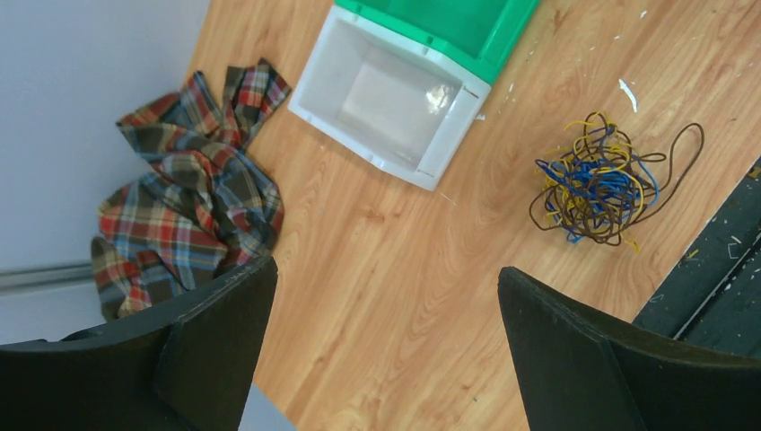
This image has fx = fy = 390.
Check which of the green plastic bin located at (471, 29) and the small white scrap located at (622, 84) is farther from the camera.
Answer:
The green plastic bin.
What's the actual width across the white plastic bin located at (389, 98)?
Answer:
119 mm.
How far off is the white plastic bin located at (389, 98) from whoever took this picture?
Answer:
461 mm.
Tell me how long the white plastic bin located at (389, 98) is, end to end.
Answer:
184 mm.
